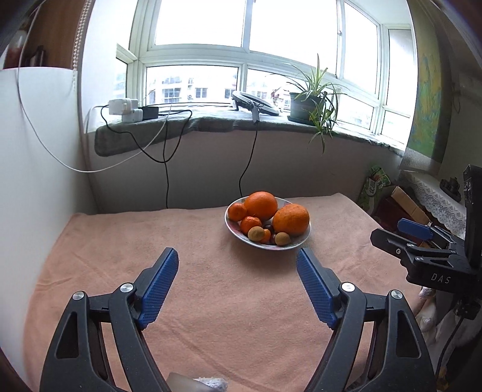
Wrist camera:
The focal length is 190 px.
> Picture-wise, does getting the pink cloth at 236,317 to the plate at 233,226 require moving it down or up?
up
> Would you say the bumpy orange at 292,219 is farther from the viewer than the pink cloth at 236,317, or closer to the viewer?
farther
> Is the bumpy orange at 292,219 under 5 centimeters across? True or false?
False
